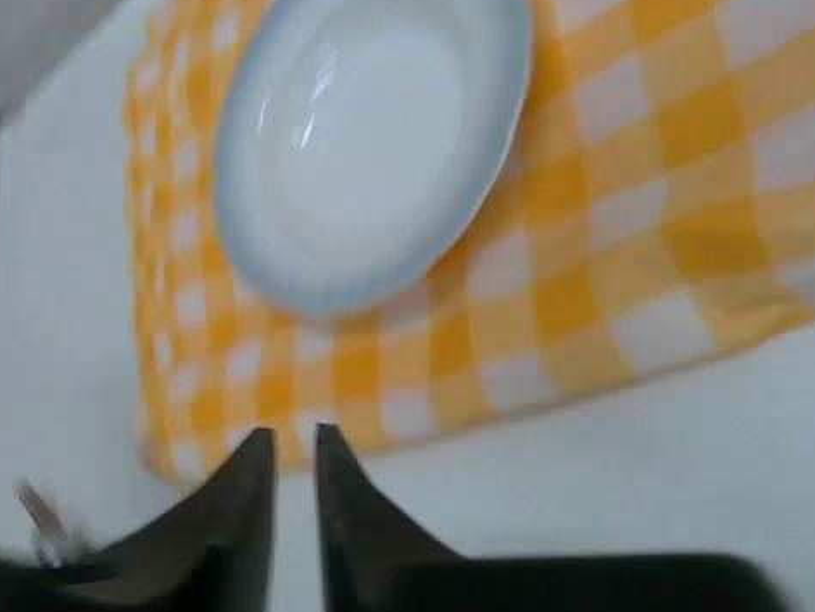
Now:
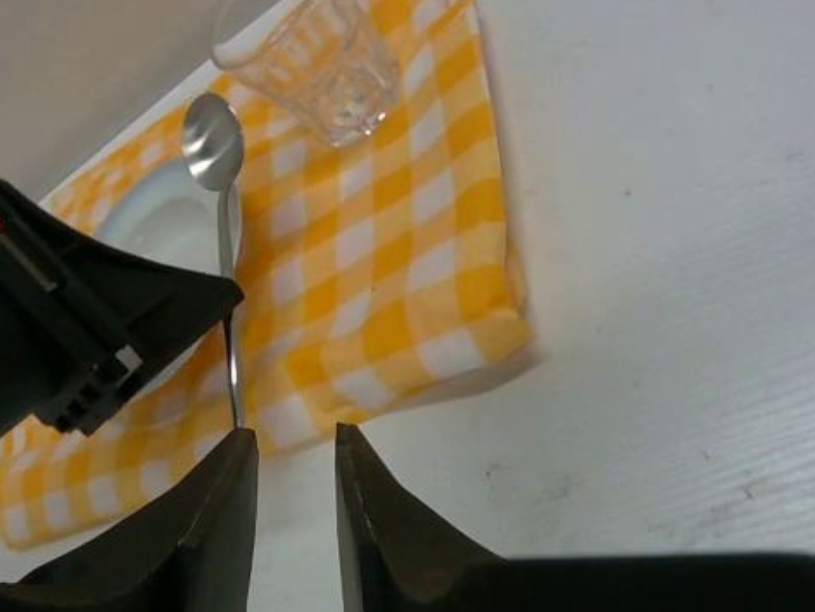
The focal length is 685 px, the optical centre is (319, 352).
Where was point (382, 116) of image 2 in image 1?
out of view
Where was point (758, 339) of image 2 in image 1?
out of view
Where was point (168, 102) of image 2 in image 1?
out of view
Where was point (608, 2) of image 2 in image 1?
out of view
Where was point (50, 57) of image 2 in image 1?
out of view
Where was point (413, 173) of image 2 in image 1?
out of view
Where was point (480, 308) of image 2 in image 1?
out of view
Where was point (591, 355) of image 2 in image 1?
out of view
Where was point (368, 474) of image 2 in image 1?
on the gripper
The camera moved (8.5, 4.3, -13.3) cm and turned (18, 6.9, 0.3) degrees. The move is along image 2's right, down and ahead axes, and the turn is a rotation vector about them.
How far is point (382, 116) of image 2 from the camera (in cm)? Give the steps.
In image 1: out of view, so can't triangulate
Depth by eye ≈ 40.3 cm
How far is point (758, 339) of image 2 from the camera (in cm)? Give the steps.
In image 1: out of view, so can't triangulate
Depth by eye ≈ 24.4 cm
